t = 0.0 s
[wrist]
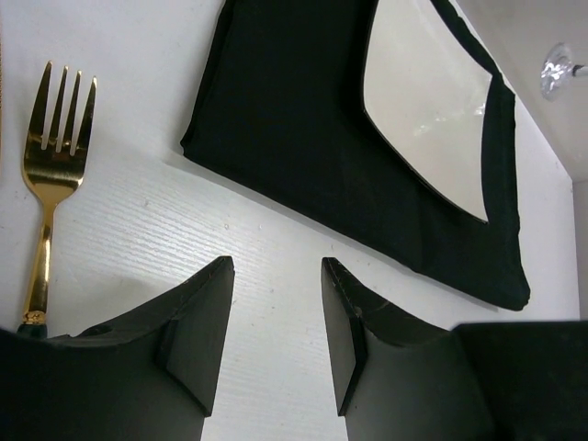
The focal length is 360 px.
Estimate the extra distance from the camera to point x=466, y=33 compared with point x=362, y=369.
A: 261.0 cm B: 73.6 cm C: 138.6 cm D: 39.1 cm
D: 39.1 cm
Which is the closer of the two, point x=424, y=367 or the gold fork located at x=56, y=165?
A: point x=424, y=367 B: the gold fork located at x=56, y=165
A: point x=424, y=367
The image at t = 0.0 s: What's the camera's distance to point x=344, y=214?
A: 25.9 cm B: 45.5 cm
A: 25.9 cm
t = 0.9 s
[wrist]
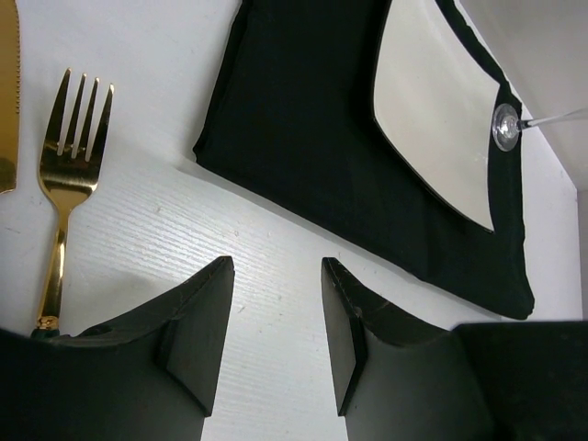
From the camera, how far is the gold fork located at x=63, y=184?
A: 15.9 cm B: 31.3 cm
A: 15.9 cm
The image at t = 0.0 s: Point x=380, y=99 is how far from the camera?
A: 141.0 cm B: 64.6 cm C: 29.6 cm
C: 29.6 cm
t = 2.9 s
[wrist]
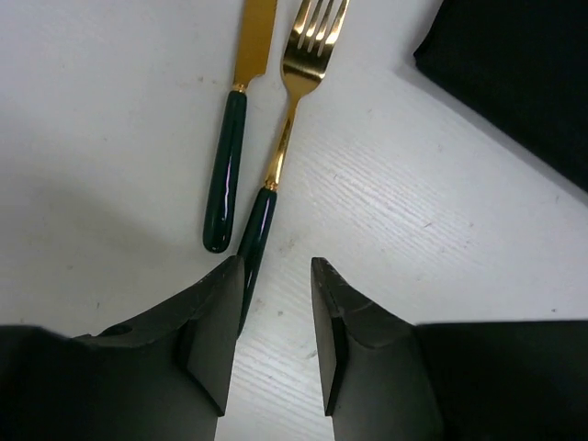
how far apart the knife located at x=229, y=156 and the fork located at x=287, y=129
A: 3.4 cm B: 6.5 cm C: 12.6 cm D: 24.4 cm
A: 3.4 cm
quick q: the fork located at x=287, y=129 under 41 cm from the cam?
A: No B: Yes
B: Yes
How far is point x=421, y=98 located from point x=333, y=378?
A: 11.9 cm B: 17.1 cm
B: 17.1 cm
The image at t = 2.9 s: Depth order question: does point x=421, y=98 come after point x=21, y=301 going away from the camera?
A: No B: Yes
B: Yes
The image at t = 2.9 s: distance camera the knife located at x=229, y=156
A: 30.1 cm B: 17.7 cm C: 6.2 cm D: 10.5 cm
B: 17.7 cm
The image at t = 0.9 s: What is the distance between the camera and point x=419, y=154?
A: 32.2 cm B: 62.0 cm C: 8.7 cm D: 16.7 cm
A: 32.2 cm
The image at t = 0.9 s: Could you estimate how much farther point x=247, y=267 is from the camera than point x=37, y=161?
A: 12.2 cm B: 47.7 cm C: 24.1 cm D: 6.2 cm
D: 6.2 cm
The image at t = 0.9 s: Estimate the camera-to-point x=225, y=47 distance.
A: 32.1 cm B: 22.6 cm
B: 22.6 cm
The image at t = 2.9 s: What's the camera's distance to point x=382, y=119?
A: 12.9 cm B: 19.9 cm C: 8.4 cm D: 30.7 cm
B: 19.9 cm
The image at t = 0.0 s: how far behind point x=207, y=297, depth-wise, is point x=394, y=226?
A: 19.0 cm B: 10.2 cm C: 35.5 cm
A: 19.0 cm
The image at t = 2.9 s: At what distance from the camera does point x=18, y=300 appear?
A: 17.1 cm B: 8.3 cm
A: 17.1 cm
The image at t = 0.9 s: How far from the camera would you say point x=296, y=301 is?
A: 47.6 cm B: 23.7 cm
B: 23.7 cm
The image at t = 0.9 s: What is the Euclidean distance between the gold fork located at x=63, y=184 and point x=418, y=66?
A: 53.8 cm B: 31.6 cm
B: 31.6 cm
